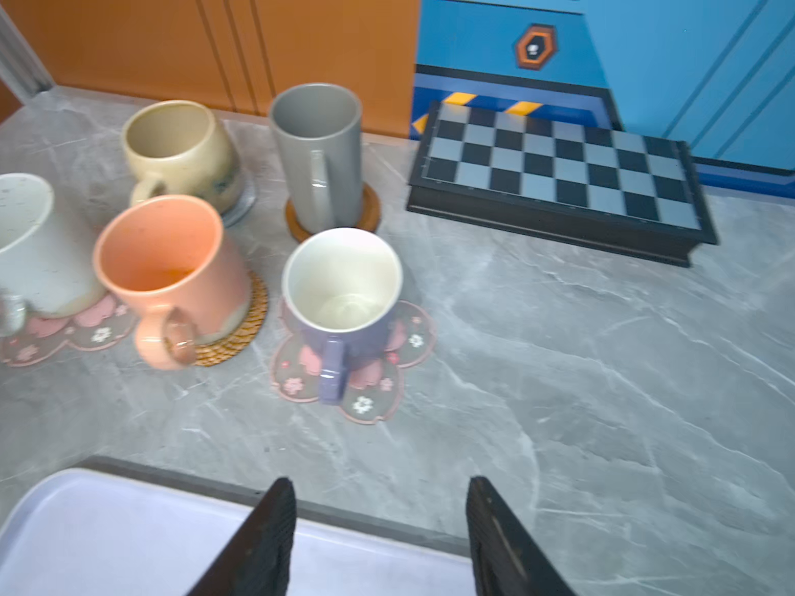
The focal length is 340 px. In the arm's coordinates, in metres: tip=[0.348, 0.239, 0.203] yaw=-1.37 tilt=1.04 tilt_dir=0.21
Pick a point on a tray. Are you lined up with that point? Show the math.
Tray: pixel (113, 537)
Going straight down, the gripper lands at: (384, 522)
Offset right in the picture: about -0.194 m
Offset up in the picture: about -0.011 m
Picture right, in the arm's axes = (cos(yaw), sin(yaw)) = (cos(-1.37), sin(-1.37)) = (0.199, -0.980)
Picture up, in the arm's axes = (-sin(yaw), cos(yaw)) = (0.980, 0.199)
Move = offset right * picture right + offset up * picture up = -0.194 * (0.199, -0.980) + (-0.011) * (0.980, 0.199) = (-0.049, 0.188) m
Target = tip + move = (0.348, 0.239) + (-0.049, 0.188) = (0.299, 0.427) m
Distance to move = sqrt((-0.049)^2 + 0.188^2) = 0.194 m
Lined up (within 0.02 m)? 0.194 >= 0.02, so no
